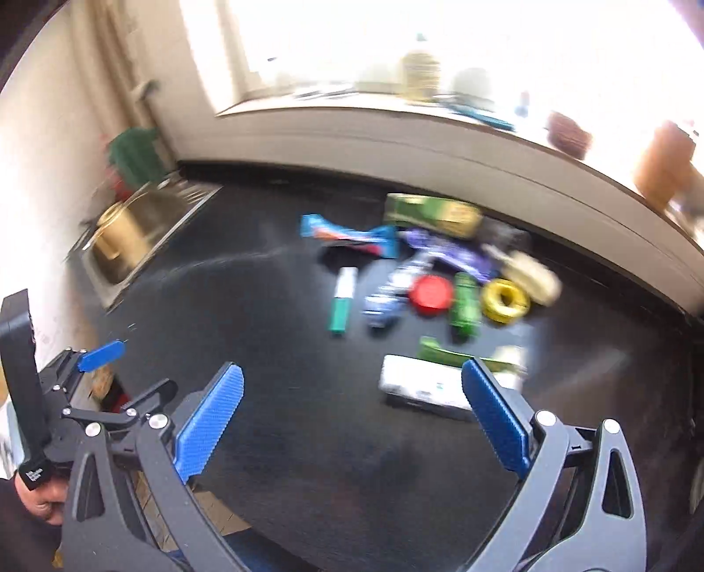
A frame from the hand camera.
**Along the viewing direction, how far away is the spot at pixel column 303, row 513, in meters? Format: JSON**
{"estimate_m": 0.202}

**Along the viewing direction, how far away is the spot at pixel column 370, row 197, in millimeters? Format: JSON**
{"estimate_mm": 468}

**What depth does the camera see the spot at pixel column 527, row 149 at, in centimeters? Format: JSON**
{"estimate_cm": 27.3}

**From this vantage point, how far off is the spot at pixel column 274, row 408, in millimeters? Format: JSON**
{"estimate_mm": 274}

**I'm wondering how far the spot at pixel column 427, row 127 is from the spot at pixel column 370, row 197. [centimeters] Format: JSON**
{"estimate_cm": 17.2}

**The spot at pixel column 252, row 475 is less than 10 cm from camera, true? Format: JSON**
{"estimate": false}

